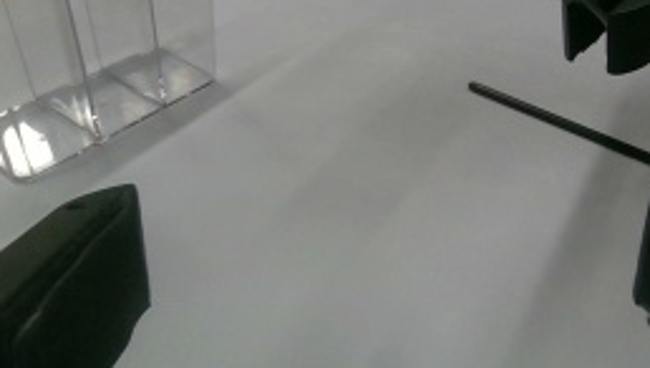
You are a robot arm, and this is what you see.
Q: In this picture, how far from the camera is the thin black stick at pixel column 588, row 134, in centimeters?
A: 31.4 centimeters
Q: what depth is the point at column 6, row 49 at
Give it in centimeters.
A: 21.7 centimeters
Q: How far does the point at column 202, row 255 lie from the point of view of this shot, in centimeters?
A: 23.2 centimeters
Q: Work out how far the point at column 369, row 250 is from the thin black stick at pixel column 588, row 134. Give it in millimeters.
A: 163 millimeters
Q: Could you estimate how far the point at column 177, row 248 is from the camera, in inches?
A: 9.2 inches
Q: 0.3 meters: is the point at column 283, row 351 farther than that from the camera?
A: no
